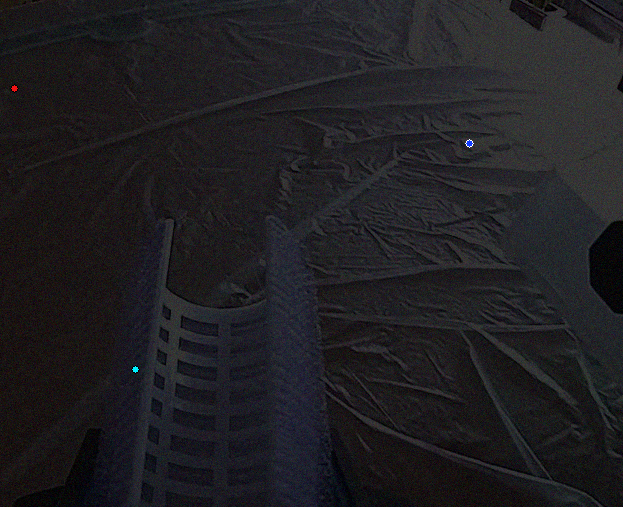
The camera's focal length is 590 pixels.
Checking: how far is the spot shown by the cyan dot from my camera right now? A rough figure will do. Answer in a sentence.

The z-distance from the camera to the spot shown by the cyan dot is 0.10 m.

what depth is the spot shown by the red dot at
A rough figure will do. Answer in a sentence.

The camera is separated from the spot shown by the red dot by 0.29 m.

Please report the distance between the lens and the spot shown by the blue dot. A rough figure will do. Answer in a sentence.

From the viewpoint of this photo, the spot shown by the blue dot is 0.31 m away.

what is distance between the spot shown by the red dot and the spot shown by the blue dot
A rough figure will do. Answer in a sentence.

The segment joining the spot shown by the red dot and the spot shown by the blue dot has a length of 0.25 m.

